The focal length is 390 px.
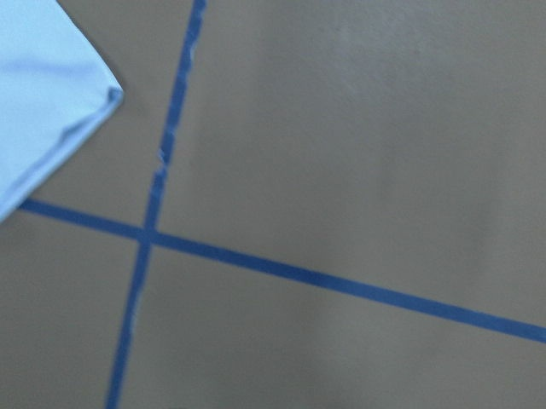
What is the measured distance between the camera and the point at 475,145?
267 millimetres

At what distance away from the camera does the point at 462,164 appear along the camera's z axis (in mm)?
268

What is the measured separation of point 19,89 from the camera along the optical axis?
0.965 ft

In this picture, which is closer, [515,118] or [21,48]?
[515,118]

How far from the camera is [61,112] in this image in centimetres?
29.1

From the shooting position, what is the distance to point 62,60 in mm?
291

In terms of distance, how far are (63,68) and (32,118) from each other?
4.4cm

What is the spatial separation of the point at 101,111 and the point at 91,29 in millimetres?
62

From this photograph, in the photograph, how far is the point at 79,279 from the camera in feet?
0.962

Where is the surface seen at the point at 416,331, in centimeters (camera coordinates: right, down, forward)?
(9.8, 8.9, 27.1)

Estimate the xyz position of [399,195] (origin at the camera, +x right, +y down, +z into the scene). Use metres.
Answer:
(0.087, -0.005, 0.272)

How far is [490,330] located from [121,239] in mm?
267

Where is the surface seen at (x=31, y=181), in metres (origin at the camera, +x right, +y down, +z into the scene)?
(-0.181, -0.017, 0.294)

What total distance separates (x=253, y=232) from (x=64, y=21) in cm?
21.0

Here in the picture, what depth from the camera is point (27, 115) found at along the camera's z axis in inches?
11.56

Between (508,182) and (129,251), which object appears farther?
(129,251)

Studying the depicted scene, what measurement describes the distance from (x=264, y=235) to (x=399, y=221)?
0.311 ft

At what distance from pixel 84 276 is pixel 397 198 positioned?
234 millimetres

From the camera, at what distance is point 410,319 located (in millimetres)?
272

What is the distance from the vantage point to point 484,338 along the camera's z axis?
0.877ft
